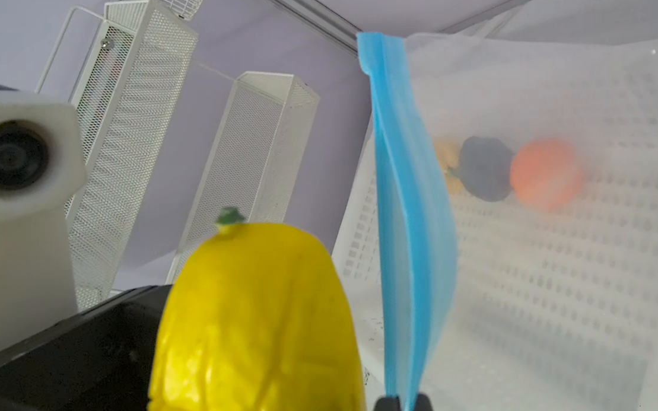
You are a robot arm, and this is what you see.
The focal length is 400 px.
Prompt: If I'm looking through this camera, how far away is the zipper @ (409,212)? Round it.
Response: About 8 centimeters from the camera.

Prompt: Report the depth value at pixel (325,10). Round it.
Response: Around 70 centimeters.

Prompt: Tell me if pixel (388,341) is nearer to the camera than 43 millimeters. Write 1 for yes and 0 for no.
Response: 0

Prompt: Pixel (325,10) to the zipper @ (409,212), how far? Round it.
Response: I get 70 centimeters.

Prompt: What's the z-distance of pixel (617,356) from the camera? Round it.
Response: It's roughly 27 centimeters from the lens.

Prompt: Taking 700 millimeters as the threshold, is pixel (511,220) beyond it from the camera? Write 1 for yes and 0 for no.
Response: 0

